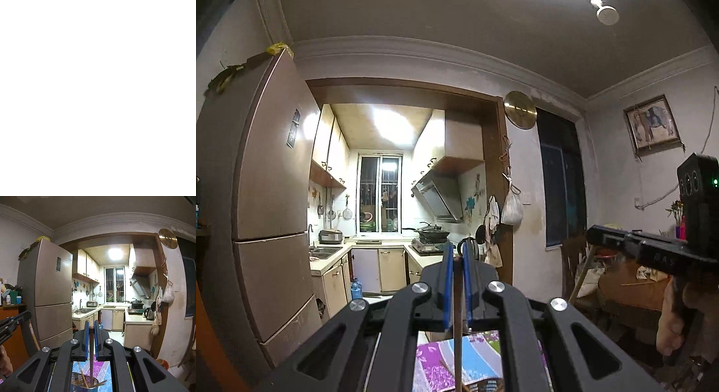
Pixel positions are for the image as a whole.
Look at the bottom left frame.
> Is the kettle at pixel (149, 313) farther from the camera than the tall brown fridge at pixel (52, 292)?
yes
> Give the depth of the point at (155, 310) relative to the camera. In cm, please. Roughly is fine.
Roughly 114 centimetres.
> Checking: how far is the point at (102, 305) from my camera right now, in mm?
About 3312 millimetres.
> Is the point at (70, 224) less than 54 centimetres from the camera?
no
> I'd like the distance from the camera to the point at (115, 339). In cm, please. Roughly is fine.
About 231 centimetres from the camera.
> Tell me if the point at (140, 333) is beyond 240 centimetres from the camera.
no
